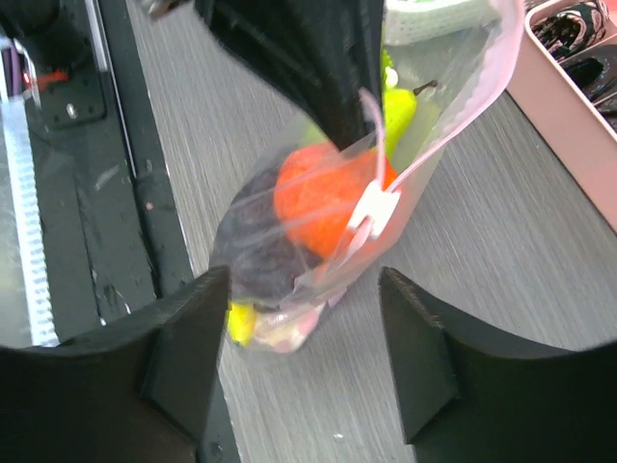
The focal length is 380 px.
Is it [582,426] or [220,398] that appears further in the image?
[220,398]

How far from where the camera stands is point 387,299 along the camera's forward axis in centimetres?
13.6

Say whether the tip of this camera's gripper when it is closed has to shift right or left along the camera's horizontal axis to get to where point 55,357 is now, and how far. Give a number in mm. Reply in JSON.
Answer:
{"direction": "left", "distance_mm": 31}

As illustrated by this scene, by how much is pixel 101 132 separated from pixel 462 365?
1.580 feet

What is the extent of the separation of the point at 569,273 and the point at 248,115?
16.24 inches

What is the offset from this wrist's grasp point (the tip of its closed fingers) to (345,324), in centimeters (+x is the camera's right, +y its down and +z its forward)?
(4.0, 8.0, 24.6)

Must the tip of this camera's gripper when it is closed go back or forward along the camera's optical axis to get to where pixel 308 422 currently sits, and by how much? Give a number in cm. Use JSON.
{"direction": "forward", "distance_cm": 22.1}

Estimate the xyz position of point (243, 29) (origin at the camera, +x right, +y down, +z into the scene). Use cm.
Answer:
(-2.5, -7.6, 14.0)

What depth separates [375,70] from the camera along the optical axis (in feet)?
0.46

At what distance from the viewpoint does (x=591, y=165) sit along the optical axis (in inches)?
16.32

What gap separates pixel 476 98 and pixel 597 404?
14.0cm

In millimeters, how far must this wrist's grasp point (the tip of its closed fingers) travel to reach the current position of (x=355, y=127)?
63

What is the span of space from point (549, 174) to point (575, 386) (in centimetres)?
48.8

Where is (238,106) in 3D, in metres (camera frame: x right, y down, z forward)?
(-0.087, -0.151, 0.458)

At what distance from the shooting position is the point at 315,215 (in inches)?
8.15

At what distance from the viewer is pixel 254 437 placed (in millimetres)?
365

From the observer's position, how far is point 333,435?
0.37 m

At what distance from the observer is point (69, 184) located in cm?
42.0

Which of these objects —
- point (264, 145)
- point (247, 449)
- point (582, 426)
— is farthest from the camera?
point (264, 145)

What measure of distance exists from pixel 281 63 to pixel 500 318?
37.1cm

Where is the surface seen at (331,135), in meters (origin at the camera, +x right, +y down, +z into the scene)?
(0.009, -0.041, 0.163)

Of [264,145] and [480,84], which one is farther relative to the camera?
[264,145]

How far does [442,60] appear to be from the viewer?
19.18 inches

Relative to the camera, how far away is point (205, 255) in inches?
16.12

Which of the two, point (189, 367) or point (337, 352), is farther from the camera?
point (337, 352)

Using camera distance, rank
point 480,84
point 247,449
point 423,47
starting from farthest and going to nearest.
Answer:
point 423,47
point 247,449
point 480,84

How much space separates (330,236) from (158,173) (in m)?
0.31
